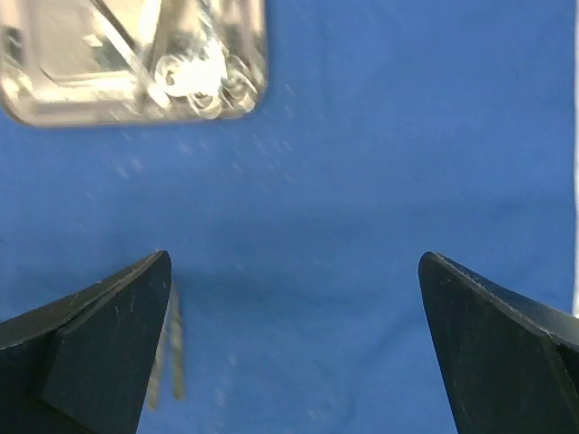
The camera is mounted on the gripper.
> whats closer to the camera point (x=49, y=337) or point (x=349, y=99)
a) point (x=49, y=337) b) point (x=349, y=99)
a) point (x=49, y=337)
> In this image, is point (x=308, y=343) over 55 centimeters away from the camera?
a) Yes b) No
b) No
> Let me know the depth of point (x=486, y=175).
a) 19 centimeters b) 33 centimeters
b) 33 centimeters
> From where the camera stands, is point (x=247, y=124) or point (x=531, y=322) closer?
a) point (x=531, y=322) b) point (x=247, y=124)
a) point (x=531, y=322)
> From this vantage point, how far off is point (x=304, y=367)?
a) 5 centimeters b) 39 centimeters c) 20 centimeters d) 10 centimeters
b) 39 centimeters
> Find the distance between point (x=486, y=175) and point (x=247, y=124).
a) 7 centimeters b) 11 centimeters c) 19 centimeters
c) 19 centimeters
